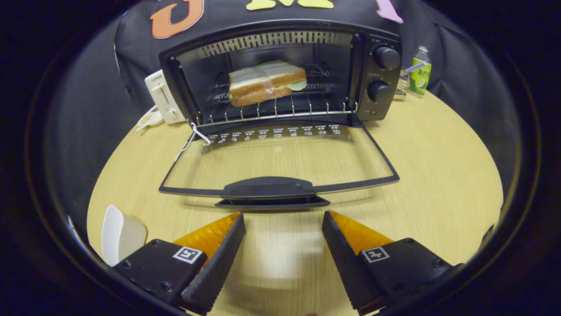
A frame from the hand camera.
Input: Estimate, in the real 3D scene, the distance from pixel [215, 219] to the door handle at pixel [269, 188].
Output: Somewhere around 7.9 cm.
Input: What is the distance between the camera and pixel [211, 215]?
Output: Maybe 15.9 cm.
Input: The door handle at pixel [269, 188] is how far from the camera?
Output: Around 14.0 cm.
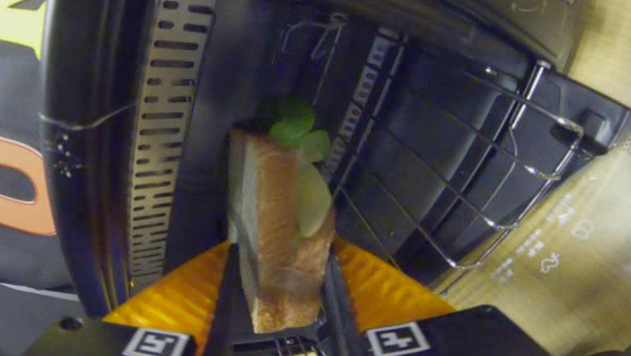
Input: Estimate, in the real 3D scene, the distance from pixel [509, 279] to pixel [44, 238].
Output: Somewhere around 83.7 cm.
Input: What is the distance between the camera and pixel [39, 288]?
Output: Maybe 66.9 cm.
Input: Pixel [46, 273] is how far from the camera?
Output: Around 64.2 cm.
